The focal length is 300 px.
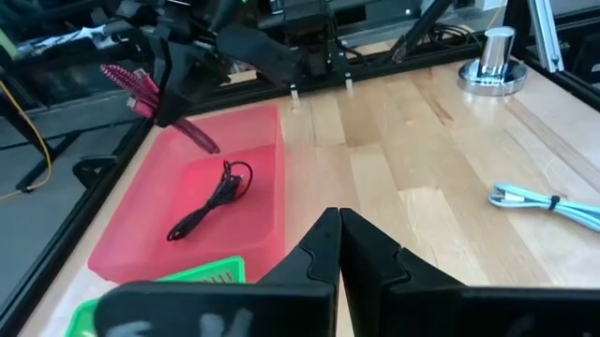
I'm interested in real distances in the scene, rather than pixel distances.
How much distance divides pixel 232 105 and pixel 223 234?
1.130 feet

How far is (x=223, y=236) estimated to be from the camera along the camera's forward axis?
1.183 ft

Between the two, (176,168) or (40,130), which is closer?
(176,168)

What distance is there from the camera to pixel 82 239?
41.2cm

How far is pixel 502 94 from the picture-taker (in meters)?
0.471

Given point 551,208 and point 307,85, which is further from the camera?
point 307,85

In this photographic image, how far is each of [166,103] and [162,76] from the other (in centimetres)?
2.4

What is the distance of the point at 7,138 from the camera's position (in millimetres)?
3036

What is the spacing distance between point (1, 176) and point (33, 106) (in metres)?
1.295

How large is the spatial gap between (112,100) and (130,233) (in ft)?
11.756

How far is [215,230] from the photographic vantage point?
369mm

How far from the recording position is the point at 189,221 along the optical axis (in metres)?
0.364

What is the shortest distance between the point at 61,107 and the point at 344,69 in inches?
160.12

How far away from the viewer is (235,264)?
0.873 ft

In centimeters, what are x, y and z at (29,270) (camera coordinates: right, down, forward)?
(-32.8, 11.8, 36.1)

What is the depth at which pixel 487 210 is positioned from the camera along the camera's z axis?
32.1cm

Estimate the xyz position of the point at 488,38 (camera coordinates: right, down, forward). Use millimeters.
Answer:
(287, -205, 463)

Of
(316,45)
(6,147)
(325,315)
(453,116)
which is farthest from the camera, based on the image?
(6,147)

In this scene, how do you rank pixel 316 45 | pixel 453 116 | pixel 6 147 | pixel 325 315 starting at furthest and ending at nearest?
pixel 6 147
pixel 316 45
pixel 453 116
pixel 325 315

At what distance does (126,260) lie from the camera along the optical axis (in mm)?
317

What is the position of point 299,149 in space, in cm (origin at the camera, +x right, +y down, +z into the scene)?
(-0.5, -3.5, 47.1)

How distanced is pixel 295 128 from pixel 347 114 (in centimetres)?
9.2

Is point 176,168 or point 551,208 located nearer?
point 551,208
